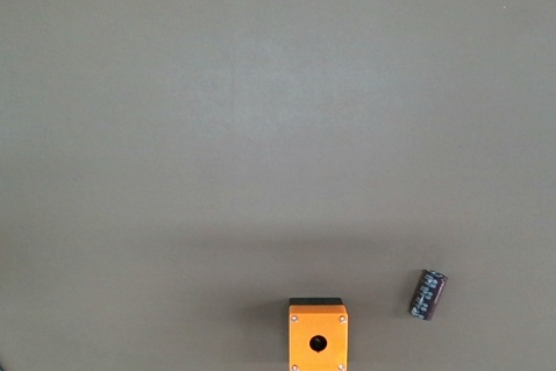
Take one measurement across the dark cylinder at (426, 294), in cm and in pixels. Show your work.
Real size ≈ 6.6 cm
Endpoints: (417, 318), (436, 271)
Size in pixels = √((436 − 417)² + (318 − 271)²) = 51 px
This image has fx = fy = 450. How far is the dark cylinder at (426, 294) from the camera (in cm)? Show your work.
Depth = focal length × real size / size in pixels = 450 × 6.6 / 51 = 58.2 cm
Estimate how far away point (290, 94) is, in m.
0.563
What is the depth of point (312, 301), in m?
0.595
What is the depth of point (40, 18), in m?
0.548
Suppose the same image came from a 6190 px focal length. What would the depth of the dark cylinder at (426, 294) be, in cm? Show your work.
Depth = focal length × real size / size in pixels = 6190 × 6.6 / 51 = 801.1 cm
